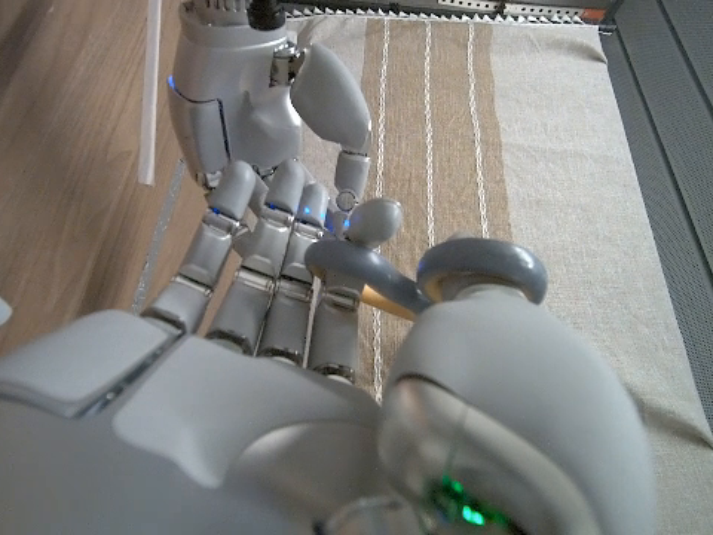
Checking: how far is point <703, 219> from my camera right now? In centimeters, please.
131.0 cm
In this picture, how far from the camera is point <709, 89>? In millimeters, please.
1388 mm
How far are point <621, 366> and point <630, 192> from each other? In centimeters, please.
35.9 cm
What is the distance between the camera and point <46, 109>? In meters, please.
0.221 m
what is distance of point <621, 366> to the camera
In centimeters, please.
59.1 cm
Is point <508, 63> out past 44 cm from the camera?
Yes
